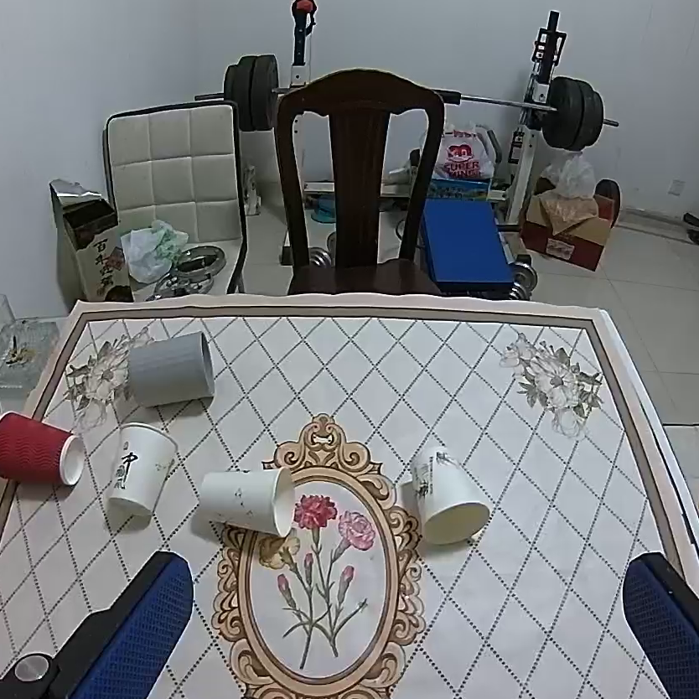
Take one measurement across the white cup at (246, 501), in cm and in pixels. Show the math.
Actual size ≈ 6.1 cm
Edge pixels: (243, 529), (250, 470)
Size in the image = √((250 − 243)² + (529 − 470)²) = 59 px
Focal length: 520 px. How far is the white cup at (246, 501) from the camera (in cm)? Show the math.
Depth = focal length × actual size / size in the image = 520 × 6.1 / 59 = 53.8 cm
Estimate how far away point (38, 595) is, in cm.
44.5
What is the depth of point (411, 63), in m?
1.90
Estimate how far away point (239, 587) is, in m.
0.49
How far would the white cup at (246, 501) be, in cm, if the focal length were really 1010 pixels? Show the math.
Depth = focal length × actual size / size in the image = 1010 × 6.1 / 59 = 104.4 cm
